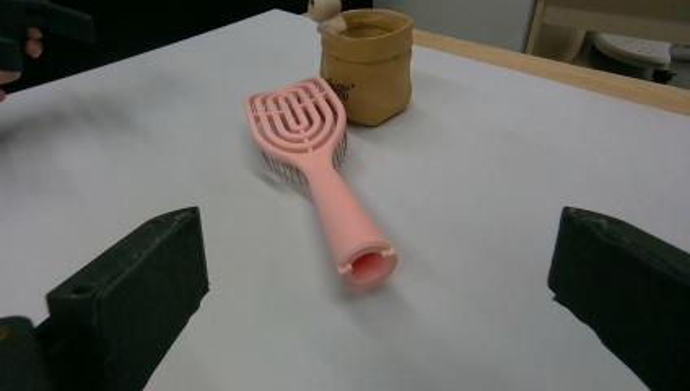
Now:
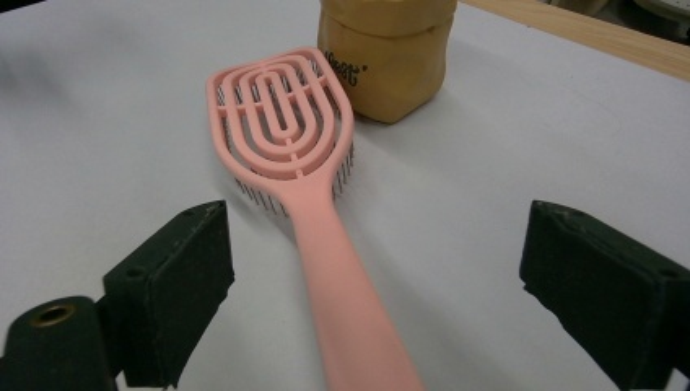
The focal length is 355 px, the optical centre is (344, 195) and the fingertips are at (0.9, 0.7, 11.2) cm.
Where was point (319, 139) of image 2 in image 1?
[323, 129]
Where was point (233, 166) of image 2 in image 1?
[267, 146]
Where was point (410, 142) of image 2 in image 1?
[390, 138]
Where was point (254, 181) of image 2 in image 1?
[280, 155]
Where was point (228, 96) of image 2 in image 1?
[259, 108]
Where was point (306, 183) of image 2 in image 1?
[315, 154]
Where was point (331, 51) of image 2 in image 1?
[329, 77]
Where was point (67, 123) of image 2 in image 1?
[134, 138]
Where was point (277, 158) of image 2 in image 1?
[295, 141]
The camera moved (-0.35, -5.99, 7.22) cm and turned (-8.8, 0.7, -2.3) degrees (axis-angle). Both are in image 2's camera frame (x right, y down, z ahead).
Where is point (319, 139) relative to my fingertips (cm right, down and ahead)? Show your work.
In image 1: (323, 129)
Lens distortion: small
With the camera's turn undone = (323, 129) rotated by (8.8, -0.7, 2.3) degrees = (322, 69)
Shift in y = 69 - 139 = -70 px
Pixels from centre = 69 - 195 = -126 px
Depth = (focal length * move down - pixels from centre * move ahead) / shift = (355 * (-5.99) - (-126) * 7.22) / (-70) = (-2126.45 - (-909.72)) / (-70) = -1216.73 / (-70) = 17.4 cm
Right of the camera = (x - centre x) * depth / focal length = (319 - 344) * 17.4 / 355 = -1.2 cm
Down from the camera = (y - centre y) * depth / focal length = (139 - 195) * 17.4 / 355 = -2.7 cm
From the fingertips = (right, down, depth) - fingertips = (-1.2, -2.7, 17.4) - (0.9, 0.7, 11.2) = (-2.1, -3.4, 6.2) cm
Would closing now pinch that exact spot? no
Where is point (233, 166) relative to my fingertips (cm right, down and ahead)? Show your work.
In image 1: (267, 146)
Lens distortion: small
With the camera's turn undone = (267, 146) rotated by (8.8, -0.7, 2.3) degrees = (263, 85)
Shift in y = 85 - 166 = -81 px
Pixels from centre = 85 - 195 = -110 px
Depth = (focal length * move down - pixels from centre * move ahead) / shift = (355 * (-5.99) - (-110) * 7.22) / (-81) = (-2126.45 - (-794.2)) / (-81) = -1332.25 / (-81) = 16.4 cm
Right of the camera = (x - centre x) * depth / focal length = (233 - 344) * 16.4 / 355 = -5.1 cm
Down from the camera = (y - centre y) * depth / focal length = (166 - 195) * 16.4 / 355 = -1.3 cm
From the fingertips = (right, down, depth) - fingertips = (-5.1, -1.3, 16.4) - (0.9, 0.7, 11.2) = (-6.0, -2.0, 5.2) cm
Would closing now pinch that exact spot? no
